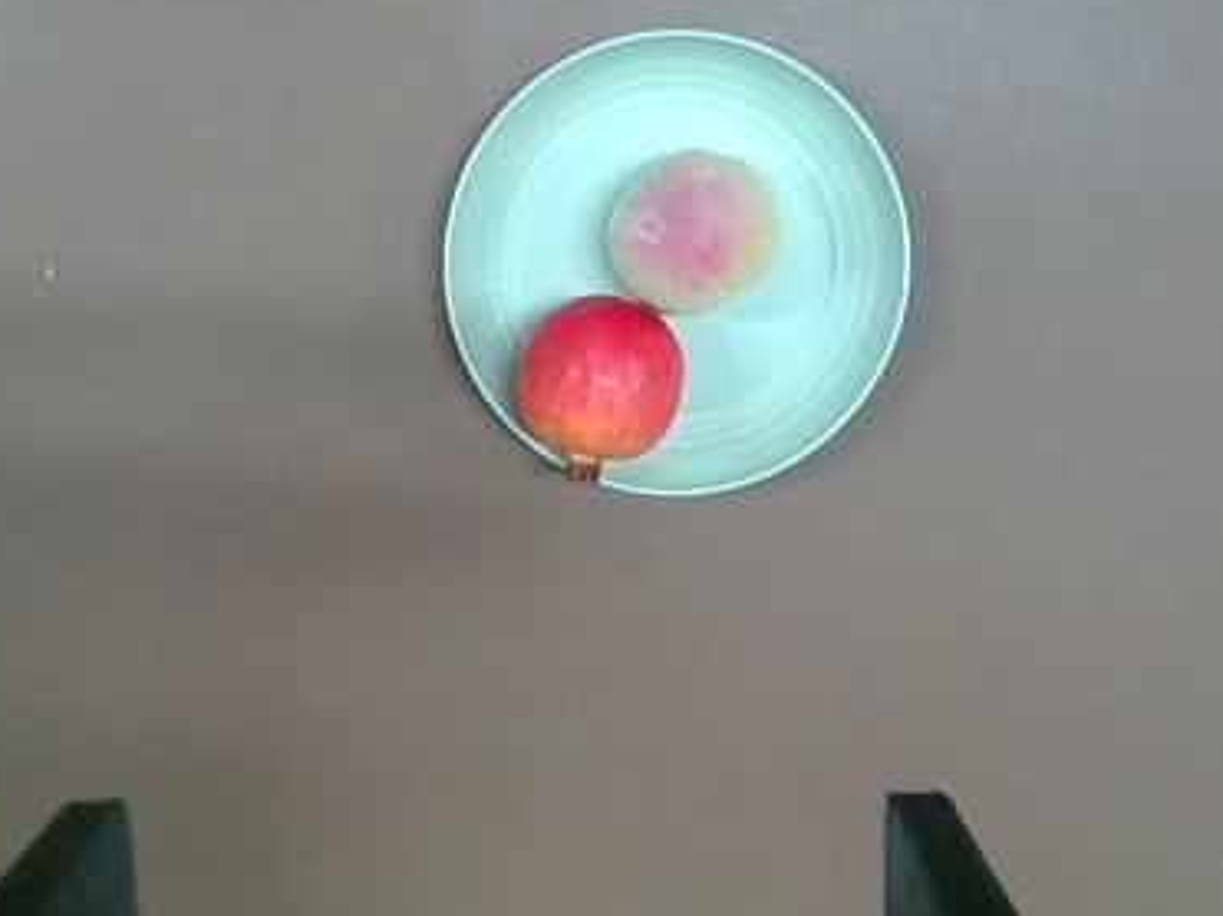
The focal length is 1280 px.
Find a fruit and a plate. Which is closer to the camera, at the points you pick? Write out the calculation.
Fruit: at (598, 390), depth ≈ 57.2 cm
Plate: at (789, 357), depth ≈ 63.5 cm
Compare the depths: 57.2 < 63.5
Answer: fruit
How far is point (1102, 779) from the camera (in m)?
0.669
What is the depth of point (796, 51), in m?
0.618
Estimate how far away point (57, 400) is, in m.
0.655
